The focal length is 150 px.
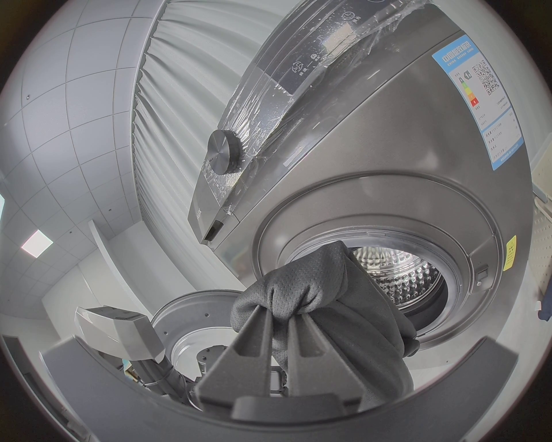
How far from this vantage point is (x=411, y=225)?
0.425 feet

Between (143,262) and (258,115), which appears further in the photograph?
(143,262)

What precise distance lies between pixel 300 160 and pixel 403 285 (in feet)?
1.843

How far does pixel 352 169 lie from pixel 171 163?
159.9 cm

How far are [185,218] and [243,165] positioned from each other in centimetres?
175.4

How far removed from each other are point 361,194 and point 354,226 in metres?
0.043

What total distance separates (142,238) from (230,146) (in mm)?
4617

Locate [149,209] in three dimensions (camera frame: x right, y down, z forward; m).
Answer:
(-2.546, -0.218, 2.438)

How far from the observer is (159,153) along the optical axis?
1.240 metres

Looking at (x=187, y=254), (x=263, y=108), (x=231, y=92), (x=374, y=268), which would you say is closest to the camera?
(x=263, y=108)

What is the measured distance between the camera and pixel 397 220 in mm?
137

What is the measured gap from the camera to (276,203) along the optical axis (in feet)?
0.648

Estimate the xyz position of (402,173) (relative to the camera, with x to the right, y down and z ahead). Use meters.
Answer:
(0.116, -0.043, 0.108)

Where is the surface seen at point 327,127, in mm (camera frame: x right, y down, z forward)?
(46, -85, 119)

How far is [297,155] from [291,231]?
4.52 inches

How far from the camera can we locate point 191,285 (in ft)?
10.853

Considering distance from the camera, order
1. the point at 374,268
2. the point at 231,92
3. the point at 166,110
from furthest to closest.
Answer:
the point at 166,110 → the point at 231,92 → the point at 374,268

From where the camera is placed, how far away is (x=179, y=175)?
4.000ft

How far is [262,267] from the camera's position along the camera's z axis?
12.85 inches

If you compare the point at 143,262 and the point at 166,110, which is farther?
the point at 143,262

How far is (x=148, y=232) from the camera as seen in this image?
3.270m

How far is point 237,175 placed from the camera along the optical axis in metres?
0.194

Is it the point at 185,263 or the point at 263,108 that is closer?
the point at 263,108
